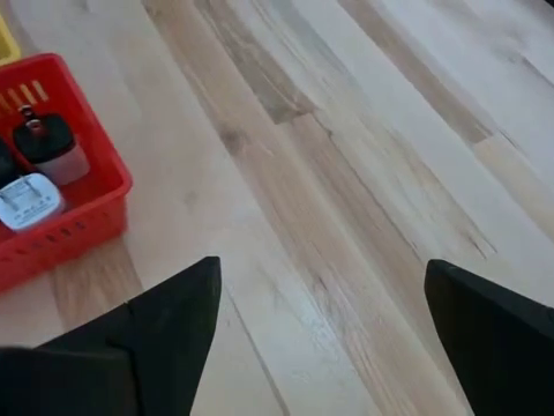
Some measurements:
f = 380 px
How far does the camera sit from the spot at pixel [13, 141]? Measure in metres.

0.223 m

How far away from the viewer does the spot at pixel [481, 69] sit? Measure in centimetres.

34.2 cm

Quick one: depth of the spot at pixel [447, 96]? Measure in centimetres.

32.2 cm

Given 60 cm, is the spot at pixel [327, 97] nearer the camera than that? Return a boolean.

true

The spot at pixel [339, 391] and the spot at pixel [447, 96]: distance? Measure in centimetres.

25.7 cm

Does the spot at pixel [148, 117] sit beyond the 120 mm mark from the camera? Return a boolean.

true

